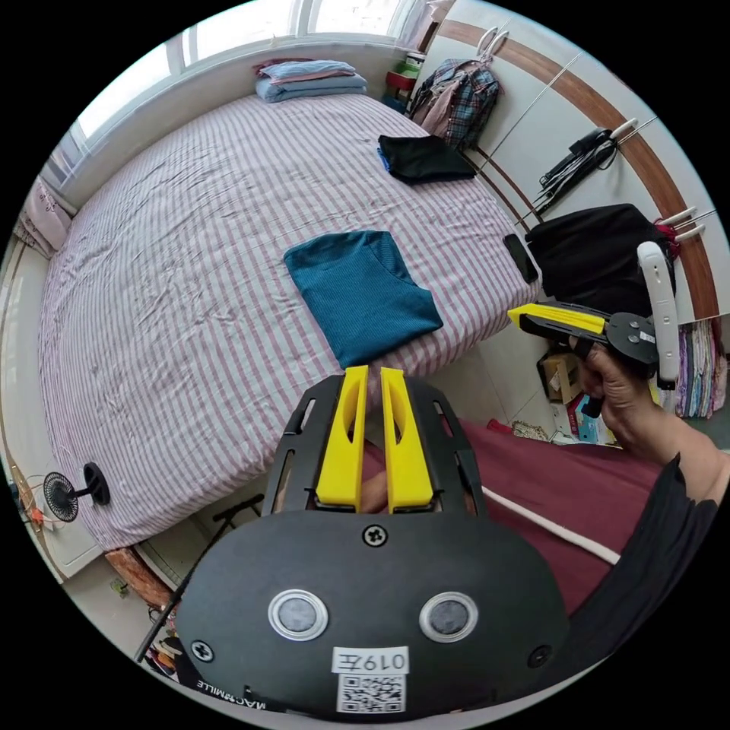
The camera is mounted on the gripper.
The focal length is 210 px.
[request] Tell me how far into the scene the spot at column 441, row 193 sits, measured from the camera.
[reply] 502mm
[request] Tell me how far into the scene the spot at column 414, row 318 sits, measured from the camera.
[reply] 434mm
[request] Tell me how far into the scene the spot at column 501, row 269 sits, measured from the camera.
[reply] 516mm
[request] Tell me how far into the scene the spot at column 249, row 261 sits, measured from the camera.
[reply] 411mm
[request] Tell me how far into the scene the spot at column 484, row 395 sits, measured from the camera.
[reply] 1060mm
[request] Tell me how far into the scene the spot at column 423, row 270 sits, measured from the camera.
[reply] 478mm
